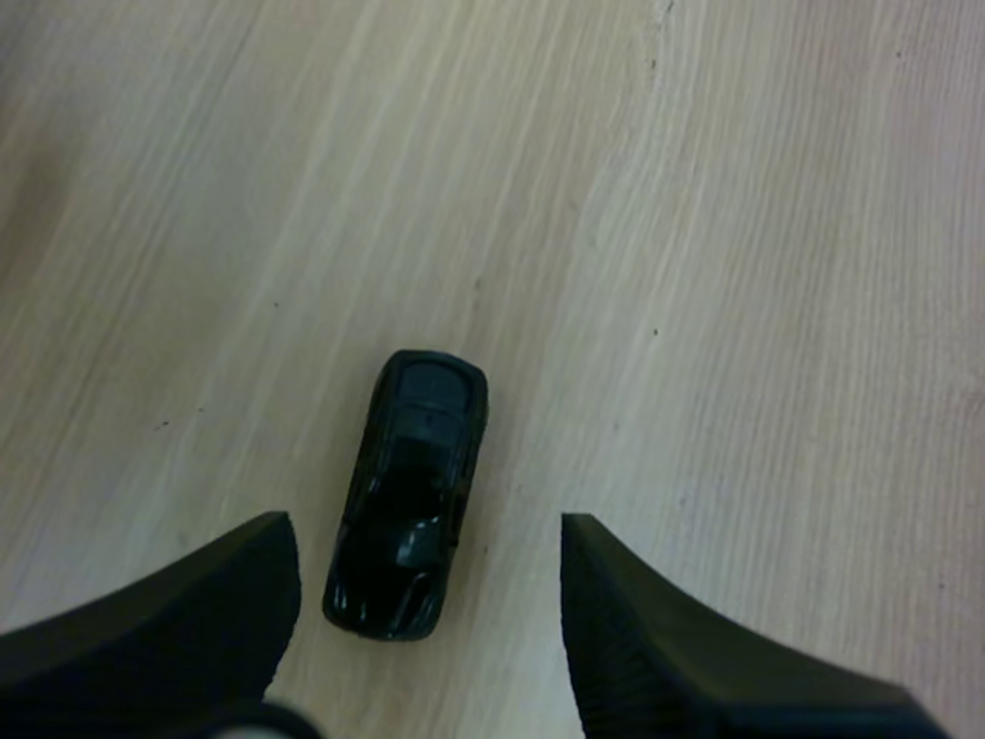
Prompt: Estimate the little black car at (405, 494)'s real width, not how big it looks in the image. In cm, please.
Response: ~2.6 centimeters.

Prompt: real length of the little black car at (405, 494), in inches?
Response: ~2.6 inches.

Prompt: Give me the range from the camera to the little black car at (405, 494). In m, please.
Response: ~0.133 meters.

